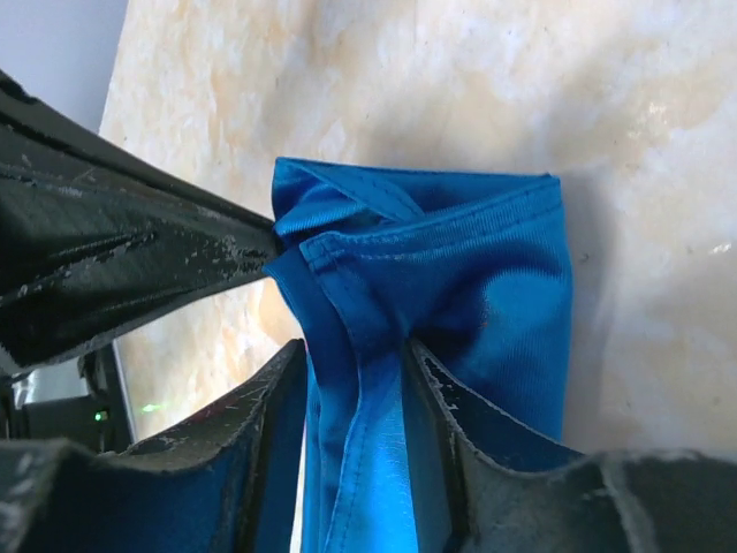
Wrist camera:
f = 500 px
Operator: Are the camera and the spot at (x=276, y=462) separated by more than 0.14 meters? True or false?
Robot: false
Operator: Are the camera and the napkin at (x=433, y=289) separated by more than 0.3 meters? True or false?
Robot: false
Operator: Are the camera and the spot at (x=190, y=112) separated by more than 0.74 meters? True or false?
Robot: false
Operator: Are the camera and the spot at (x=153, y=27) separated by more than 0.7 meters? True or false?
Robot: false
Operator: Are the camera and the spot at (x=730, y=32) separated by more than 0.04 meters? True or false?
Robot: true
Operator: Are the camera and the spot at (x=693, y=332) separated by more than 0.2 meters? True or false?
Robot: false
